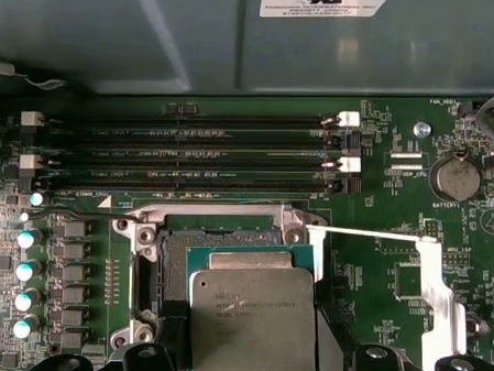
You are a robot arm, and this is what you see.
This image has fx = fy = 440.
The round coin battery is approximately 23 mm in width.
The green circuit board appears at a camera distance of 209 mm.
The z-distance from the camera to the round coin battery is 204 mm.
